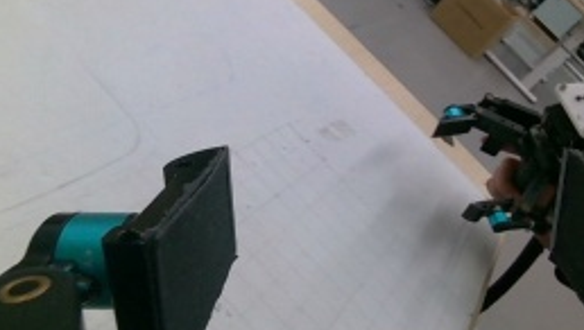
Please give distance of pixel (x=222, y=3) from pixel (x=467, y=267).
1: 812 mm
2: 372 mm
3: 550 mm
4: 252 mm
2

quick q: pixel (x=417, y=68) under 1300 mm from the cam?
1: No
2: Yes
1

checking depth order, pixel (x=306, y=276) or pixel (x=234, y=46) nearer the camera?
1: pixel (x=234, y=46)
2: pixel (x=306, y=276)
2

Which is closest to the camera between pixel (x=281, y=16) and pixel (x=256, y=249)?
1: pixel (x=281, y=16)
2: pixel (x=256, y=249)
2

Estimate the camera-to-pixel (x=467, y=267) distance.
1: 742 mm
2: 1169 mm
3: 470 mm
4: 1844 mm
3

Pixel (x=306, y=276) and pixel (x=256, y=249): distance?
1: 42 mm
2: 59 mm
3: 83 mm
1

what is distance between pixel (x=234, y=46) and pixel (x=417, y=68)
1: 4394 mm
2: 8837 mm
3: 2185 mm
3

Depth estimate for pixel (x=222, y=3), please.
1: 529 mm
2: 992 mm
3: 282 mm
1

